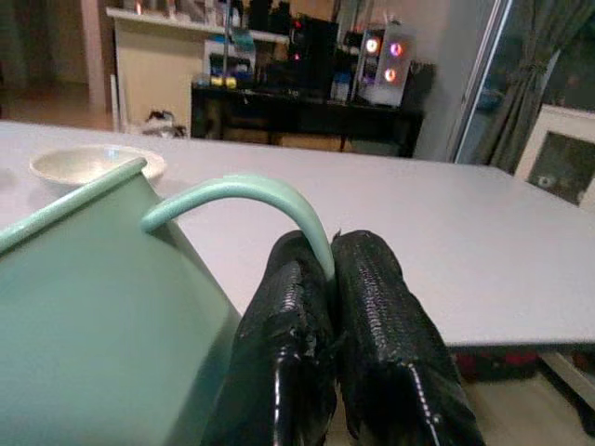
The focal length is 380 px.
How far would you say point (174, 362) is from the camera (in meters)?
0.08

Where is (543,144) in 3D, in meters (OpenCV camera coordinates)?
(0.762, -0.235, 1.164)

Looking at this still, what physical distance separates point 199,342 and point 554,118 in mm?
1359

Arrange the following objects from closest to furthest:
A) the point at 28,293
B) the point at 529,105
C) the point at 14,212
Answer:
the point at 28,293, the point at 14,212, the point at 529,105

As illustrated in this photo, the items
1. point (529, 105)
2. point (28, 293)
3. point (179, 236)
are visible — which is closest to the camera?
point (28, 293)

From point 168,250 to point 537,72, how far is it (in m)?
1.77

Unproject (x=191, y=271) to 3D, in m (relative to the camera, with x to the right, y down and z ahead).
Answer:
(-0.027, 0.013, 0.098)

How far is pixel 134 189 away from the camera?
91mm

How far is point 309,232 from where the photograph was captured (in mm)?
82

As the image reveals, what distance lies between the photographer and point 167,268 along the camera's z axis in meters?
0.09

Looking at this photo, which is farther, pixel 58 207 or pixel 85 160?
pixel 85 160

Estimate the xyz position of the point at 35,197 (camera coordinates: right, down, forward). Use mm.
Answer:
(-327, -29, 477)

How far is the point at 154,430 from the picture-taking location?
7.9 cm

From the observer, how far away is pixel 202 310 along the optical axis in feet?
0.31

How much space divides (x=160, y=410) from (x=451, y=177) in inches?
35.48

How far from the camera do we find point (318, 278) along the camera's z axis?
0.07m

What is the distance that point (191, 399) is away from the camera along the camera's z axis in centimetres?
8.6

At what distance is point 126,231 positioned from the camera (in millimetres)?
85

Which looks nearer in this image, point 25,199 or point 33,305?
point 33,305

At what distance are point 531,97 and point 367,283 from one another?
5.735ft

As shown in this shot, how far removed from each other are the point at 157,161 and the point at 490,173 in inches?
31.18

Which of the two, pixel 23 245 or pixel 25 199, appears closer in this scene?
pixel 23 245
